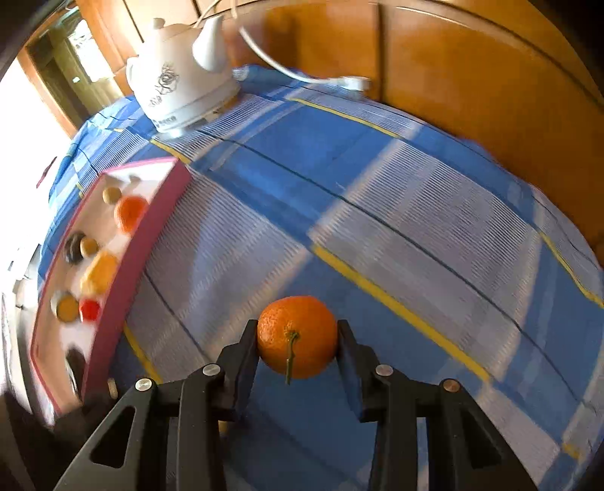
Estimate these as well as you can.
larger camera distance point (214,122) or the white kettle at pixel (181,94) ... point (214,122)
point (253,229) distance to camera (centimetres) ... 17.8
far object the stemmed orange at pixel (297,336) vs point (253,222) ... point (253,222)
